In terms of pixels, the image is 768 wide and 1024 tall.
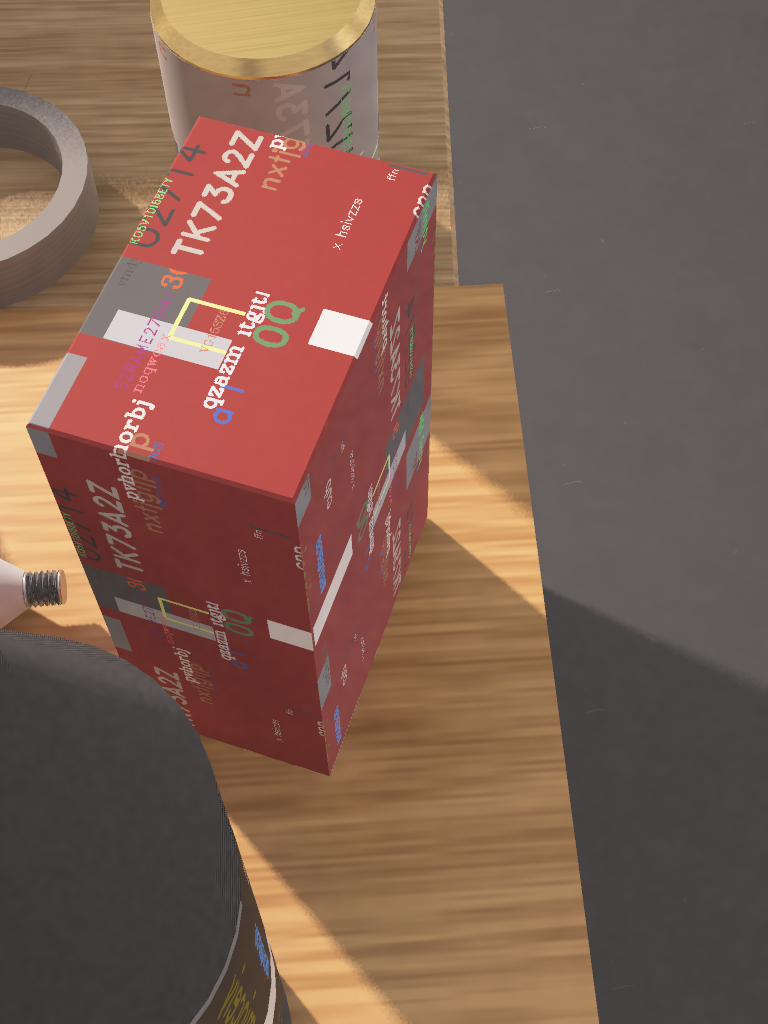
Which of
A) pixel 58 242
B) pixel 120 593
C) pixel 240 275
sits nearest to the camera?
pixel 240 275

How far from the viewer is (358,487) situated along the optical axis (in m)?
0.360

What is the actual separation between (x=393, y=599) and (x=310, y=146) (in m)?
0.167

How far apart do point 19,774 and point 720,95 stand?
1764 millimetres

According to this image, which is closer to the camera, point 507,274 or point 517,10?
point 507,274

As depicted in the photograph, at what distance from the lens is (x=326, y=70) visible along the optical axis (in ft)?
1.495

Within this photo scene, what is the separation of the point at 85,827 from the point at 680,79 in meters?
1.764

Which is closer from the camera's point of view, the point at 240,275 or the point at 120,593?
the point at 240,275

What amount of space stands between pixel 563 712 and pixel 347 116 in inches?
38.43

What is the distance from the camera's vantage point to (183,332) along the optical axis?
32.2 centimetres

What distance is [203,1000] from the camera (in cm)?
26.1

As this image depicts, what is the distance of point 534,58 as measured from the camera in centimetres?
183.9

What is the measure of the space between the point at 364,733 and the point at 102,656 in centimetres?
21.1

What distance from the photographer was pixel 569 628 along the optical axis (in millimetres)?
1426

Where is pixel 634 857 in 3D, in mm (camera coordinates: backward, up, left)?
(-1308, -316, -229)

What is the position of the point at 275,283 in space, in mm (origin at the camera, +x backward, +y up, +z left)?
(-329, 53, 25)

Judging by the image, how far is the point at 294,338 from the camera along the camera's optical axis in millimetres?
321

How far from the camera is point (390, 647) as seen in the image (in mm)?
464

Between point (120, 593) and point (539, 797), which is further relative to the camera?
point (539, 797)

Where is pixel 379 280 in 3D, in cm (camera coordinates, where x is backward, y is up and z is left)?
(-32.9, 5.3, 0.1)

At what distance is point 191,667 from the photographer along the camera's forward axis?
1.316ft

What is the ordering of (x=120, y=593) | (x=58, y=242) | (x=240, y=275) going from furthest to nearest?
(x=58, y=242) > (x=120, y=593) > (x=240, y=275)

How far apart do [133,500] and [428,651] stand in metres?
0.164
